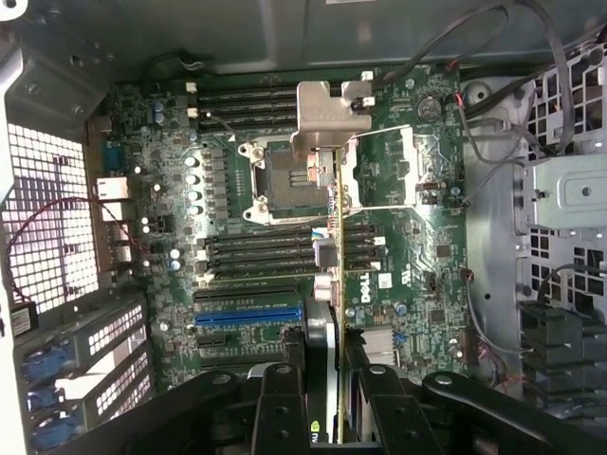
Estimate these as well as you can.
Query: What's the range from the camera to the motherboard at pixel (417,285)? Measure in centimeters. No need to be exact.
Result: 33 cm.
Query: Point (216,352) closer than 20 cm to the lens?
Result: No.
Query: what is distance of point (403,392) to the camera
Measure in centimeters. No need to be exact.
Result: 10 cm.
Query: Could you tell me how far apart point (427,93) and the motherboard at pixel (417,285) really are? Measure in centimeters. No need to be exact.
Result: 17 cm.
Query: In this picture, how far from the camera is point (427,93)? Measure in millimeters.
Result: 319 mm.
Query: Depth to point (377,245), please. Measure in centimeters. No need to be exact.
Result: 32 cm.
